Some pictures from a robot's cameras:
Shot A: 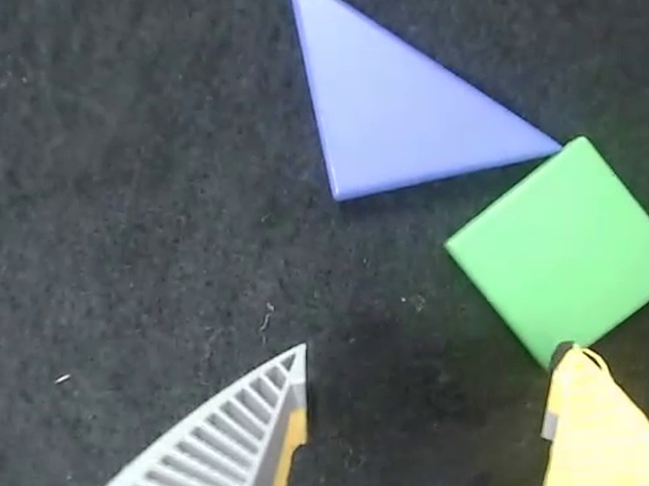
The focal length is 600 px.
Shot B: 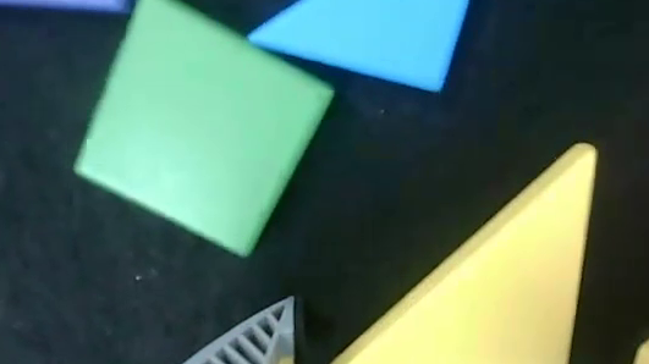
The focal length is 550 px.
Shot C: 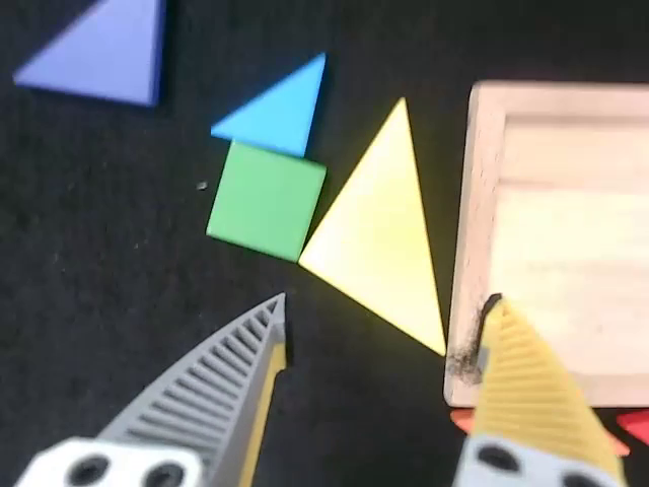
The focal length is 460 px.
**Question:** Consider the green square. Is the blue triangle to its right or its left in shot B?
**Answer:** right

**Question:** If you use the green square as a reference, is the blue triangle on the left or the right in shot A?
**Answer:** left

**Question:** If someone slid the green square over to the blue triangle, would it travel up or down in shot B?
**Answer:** up

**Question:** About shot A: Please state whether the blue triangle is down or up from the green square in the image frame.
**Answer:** up

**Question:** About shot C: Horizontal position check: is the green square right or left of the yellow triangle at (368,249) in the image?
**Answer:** left

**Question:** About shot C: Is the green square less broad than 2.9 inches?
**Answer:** Yes.

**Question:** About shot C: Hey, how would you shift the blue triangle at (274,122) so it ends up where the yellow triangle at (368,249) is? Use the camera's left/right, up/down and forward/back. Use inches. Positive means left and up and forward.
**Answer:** (-1.3, -1.7, 0.2)

